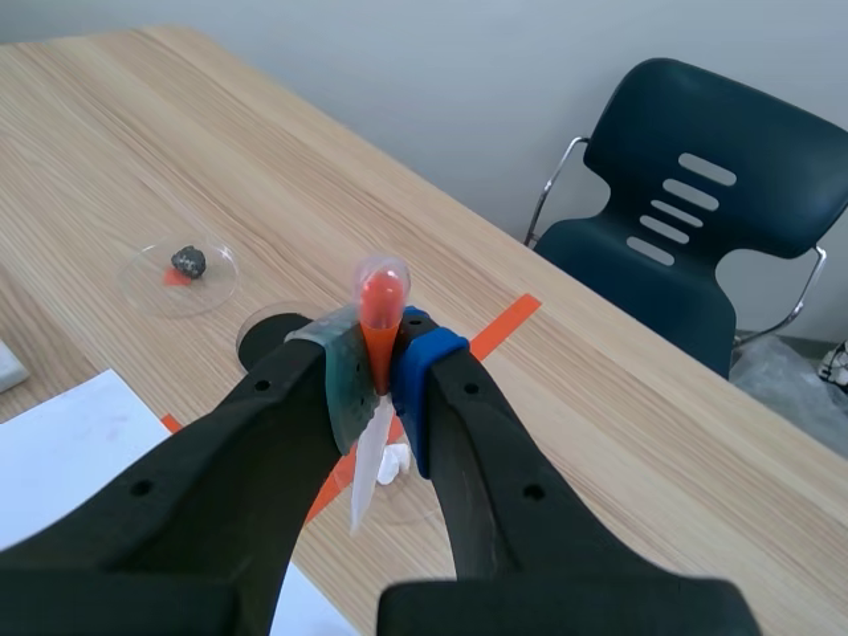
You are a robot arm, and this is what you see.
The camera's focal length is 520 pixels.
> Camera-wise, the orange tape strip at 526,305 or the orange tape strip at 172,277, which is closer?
orange tape strip at 172,277
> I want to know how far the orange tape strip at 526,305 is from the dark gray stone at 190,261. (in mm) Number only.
303
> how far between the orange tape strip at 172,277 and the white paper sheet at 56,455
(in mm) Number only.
165
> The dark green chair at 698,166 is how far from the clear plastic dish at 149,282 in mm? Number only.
951
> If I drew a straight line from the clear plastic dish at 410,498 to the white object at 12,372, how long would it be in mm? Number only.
276
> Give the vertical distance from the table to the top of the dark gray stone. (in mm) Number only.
21
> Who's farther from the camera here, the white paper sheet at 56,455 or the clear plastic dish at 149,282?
clear plastic dish
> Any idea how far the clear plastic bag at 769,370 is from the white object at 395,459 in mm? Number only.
1483
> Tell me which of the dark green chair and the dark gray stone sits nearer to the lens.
dark gray stone
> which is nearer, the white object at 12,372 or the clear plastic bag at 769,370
white object
